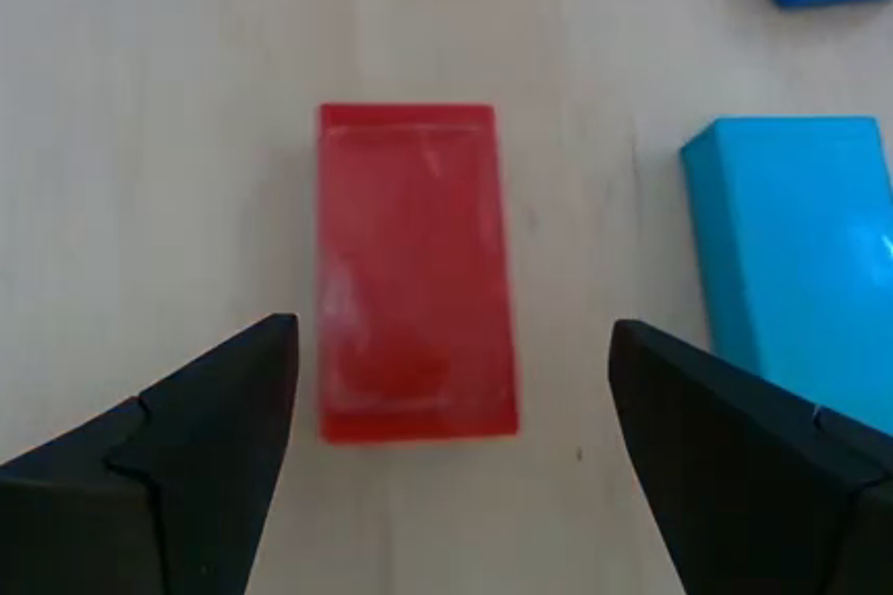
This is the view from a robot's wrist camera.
How much more must the gripper move forward for its fingers to be level with the teal block located at (x=811, y=270) in cm? Answer: Approx. 1.6 cm.
what sideways move puts the gripper in line with the teal block located at (x=811, y=270) in cm? Answer: Right: 6.7 cm.
